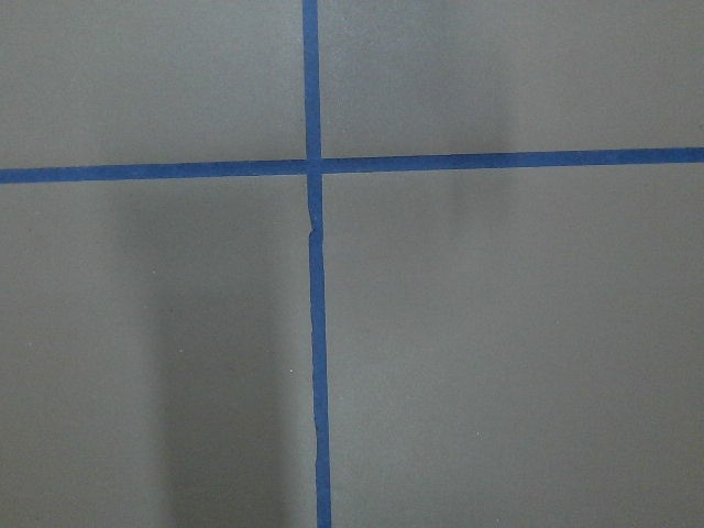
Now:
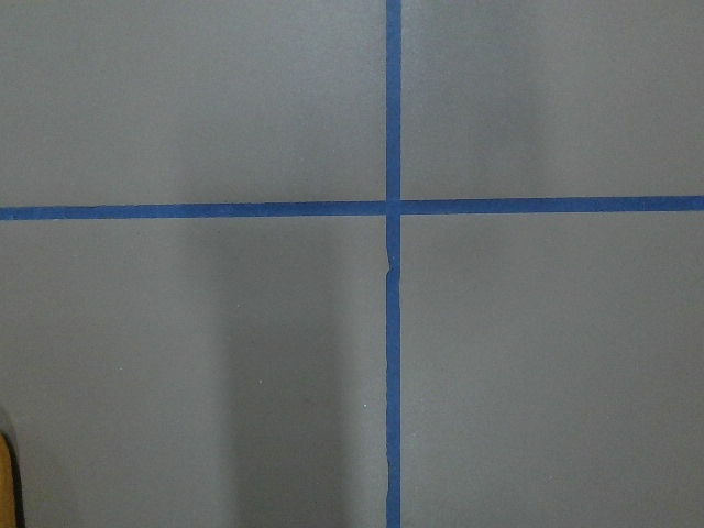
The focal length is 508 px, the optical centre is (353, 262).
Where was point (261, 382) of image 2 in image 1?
[181, 352]
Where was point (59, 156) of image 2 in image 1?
out of view
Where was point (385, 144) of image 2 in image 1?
[304, 101]
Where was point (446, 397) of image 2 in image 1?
[372, 359]
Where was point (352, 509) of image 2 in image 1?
[281, 479]
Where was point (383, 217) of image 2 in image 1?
[304, 176]
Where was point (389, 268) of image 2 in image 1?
[312, 230]
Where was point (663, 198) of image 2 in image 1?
[582, 153]
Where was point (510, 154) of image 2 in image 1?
[431, 110]
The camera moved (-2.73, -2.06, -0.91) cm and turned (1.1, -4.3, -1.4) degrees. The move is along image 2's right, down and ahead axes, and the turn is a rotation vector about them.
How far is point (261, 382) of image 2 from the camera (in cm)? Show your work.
Same point in image 1: (181, 352)
Lens distortion: small
Without the rotation = (181, 352) rotated by (-1.1, 4.3, 1.4) degrees = (220, 356)
Shift in x = 220 − 261 = -41 px
Pixels from centre = 220 − 353 = -133 px
Depth = (focal length × move right − pixels from centre × move ahead) / shift = (508 × (-2.73) − (-133) × (-0.91)) / (-41) = (-1386.84 − 121.03) / (-41) = -1507.87 / (-41) = 36.8 cm
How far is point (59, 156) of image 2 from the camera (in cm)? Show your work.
Same point in image 1: out of view, so can't triangulate
Depth by eye ≈ 37.9 cm
